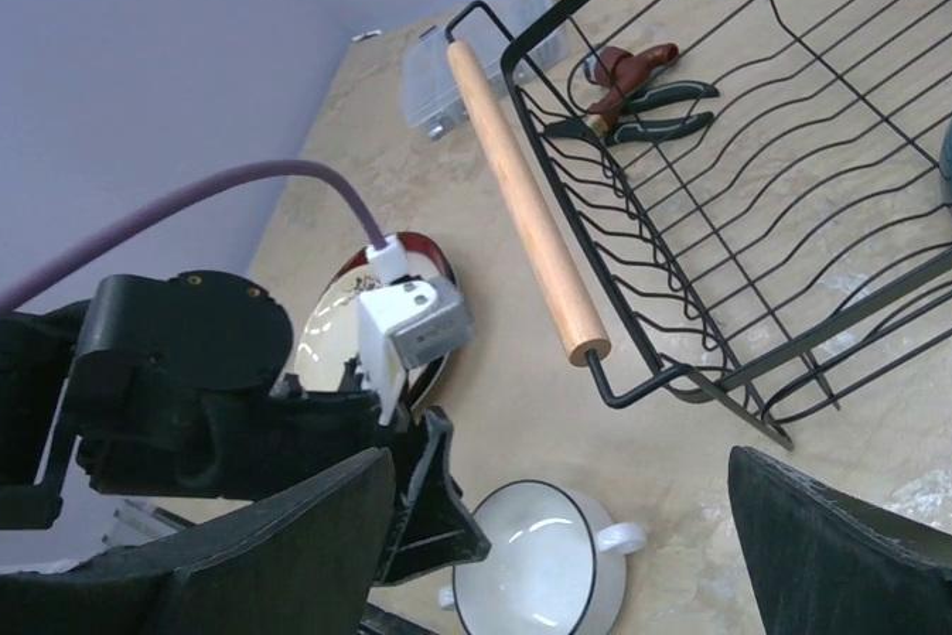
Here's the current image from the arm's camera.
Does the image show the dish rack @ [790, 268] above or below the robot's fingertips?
Above
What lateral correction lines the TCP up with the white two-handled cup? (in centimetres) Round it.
Left: 1 centimeter
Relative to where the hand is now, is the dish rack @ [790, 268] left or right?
Right
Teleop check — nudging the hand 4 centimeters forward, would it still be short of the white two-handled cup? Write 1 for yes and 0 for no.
1
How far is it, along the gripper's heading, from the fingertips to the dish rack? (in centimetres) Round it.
24 centimeters
